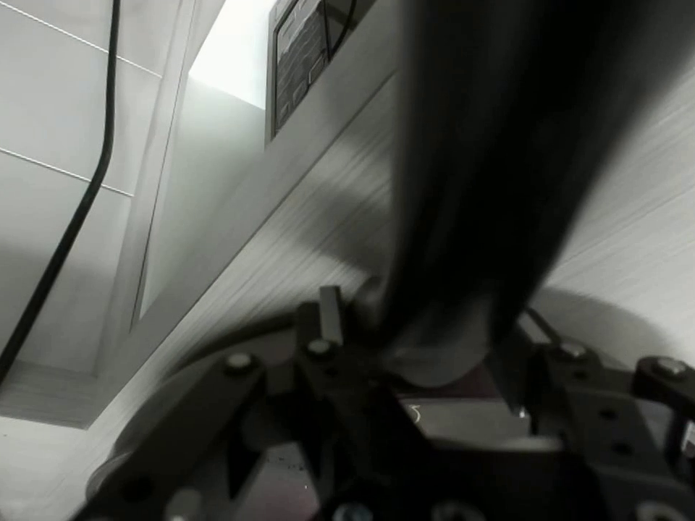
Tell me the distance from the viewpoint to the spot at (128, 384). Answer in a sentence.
From the viewpoint of this photo, the spot at (128, 384) is 28.1 cm away.
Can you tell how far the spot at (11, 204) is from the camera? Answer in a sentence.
The image puts the spot at (11, 204) at a depth of 42.6 cm.
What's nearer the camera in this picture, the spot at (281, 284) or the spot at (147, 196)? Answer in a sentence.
From the camera's viewpoint, the closer of the spot at (281, 284) and the spot at (147, 196) is the spot at (281, 284).
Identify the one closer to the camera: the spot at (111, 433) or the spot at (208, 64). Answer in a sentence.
The nearer to the camera, of the spot at (111, 433) and the spot at (208, 64), is the spot at (111, 433).
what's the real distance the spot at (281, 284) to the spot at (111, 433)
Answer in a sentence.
Going straight from the spot at (281, 284) to the spot at (111, 433) covers 20.6 cm.
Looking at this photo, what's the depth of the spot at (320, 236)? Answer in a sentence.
The spot at (320, 236) sits 18.9 cm from the camera.
